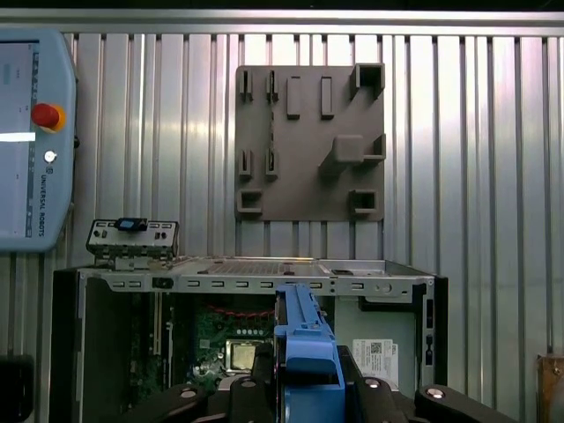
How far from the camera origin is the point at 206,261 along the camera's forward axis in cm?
42.3

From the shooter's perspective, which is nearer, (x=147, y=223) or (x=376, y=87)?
(x=147, y=223)

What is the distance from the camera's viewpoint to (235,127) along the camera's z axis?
48.5cm

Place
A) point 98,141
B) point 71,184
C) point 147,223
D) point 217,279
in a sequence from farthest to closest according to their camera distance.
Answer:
point 98,141 → point 71,184 → point 147,223 → point 217,279

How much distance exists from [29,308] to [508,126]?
727 millimetres

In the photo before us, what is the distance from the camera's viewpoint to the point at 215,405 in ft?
0.337

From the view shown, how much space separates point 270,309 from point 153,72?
371 mm

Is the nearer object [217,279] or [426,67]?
[217,279]

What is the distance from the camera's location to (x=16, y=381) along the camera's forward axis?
0.466m

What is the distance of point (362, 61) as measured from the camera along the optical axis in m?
0.497

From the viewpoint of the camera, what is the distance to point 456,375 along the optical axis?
48.2 cm

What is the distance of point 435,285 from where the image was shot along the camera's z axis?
317 mm

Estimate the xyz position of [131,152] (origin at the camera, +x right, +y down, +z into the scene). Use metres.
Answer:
(-0.213, -0.090, 0.491)

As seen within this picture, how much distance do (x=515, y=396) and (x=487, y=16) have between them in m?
0.541

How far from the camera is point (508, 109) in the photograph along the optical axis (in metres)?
0.497

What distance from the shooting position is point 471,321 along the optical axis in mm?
485

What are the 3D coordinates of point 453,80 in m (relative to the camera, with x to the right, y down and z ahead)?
(0.246, -0.195, 0.497)

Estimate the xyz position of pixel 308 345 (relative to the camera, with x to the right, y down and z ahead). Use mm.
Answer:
(9, 46, 123)

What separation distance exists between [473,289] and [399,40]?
1.213 ft

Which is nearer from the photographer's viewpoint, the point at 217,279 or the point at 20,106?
the point at 217,279

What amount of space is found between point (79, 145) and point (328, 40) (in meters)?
0.385

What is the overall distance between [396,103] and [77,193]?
0.469 metres

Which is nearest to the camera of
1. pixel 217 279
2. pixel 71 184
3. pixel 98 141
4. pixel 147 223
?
pixel 217 279
